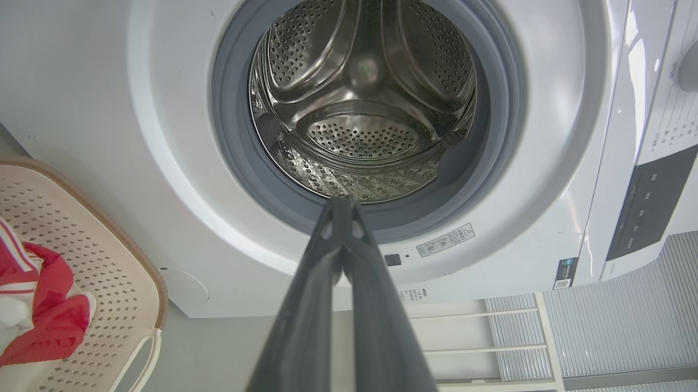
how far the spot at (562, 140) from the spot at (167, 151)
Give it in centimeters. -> Approx. 46.9 cm
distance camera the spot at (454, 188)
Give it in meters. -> Approx. 0.347 m
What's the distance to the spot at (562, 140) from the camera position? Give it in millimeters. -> Approx. 282 mm
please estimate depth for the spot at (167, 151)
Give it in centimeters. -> Approx. 34.2 cm
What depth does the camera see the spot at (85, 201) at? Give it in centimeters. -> Approx. 32.2 cm
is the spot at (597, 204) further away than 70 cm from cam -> No
